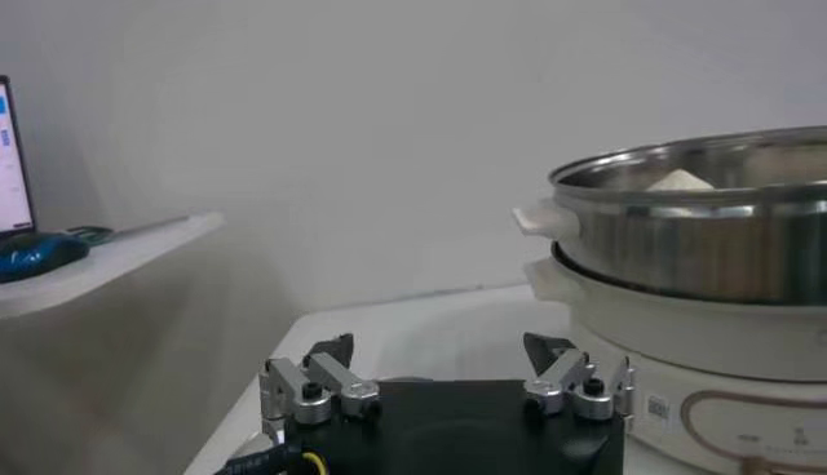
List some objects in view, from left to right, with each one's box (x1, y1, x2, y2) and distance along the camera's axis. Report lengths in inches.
- blue computer mouse: [0, 232, 89, 283], 15.4 in
- laptop: [0, 75, 36, 239], 24.8 in
- stainless steel steamer pot: [514, 126, 827, 306], 9.4 in
- white electric cooker: [526, 254, 827, 474], 11.0 in
- white food item: [647, 169, 715, 191], 16.1 in

